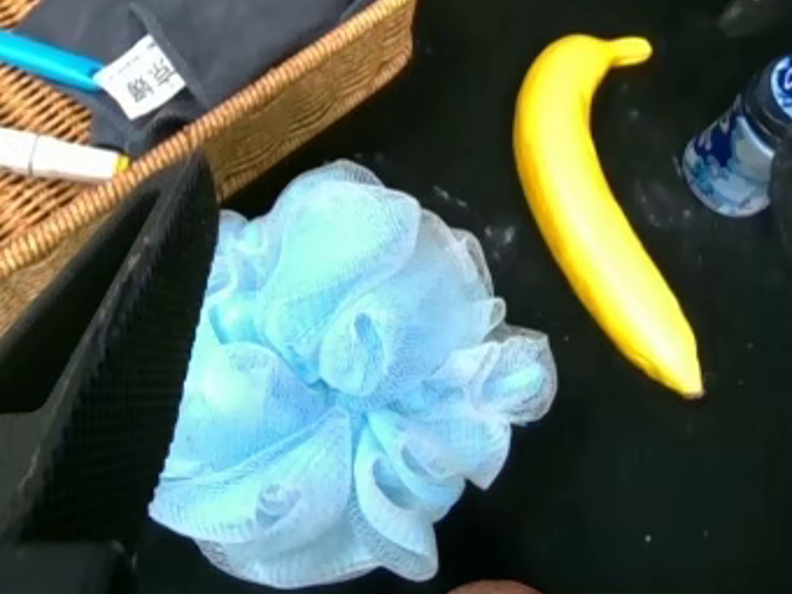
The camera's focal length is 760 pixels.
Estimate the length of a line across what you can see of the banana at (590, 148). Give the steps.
True size ≈ 15.6 cm
Edges: (573, 35), (621, 351)
Apparent size = √((621 − 573)² + (351 − 35)²) = 320 px
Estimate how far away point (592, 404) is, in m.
0.329
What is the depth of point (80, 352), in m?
0.082
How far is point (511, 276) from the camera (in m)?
0.348
